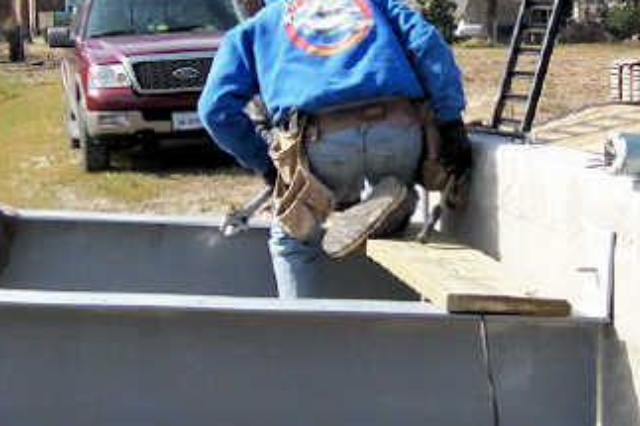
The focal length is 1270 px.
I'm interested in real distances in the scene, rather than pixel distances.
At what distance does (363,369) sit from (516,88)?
18.1m

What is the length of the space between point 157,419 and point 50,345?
0.37 meters

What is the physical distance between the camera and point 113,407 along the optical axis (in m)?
3.70

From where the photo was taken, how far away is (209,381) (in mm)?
3727

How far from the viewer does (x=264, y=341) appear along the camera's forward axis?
373cm

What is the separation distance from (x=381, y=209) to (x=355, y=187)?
241 mm

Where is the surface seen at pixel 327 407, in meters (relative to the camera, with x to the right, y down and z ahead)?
(0.02, 0.57, 3.79)

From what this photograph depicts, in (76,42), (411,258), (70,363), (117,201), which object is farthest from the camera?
(76,42)

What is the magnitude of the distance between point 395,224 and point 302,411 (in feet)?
5.02

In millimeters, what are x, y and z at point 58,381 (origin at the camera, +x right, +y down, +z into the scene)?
(-740, 476, 3664)

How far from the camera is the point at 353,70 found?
4644 millimetres

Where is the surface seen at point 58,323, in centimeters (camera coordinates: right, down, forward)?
(-73, 31, 363)

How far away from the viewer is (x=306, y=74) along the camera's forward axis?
4.71 meters

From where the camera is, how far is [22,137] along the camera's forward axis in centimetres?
1667

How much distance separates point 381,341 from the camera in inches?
149

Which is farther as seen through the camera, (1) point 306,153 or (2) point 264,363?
(1) point 306,153

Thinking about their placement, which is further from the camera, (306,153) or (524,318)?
(306,153)

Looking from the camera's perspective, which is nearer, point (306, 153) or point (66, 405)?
point (66, 405)

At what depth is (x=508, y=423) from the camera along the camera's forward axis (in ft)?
12.7

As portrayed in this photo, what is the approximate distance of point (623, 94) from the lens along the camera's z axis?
14318 millimetres

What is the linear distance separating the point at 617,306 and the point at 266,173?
1.95 meters

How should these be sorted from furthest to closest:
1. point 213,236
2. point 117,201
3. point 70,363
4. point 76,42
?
point 76,42
point 117,201
point 213,236
point 70,363

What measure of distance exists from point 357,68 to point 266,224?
153 centimetres
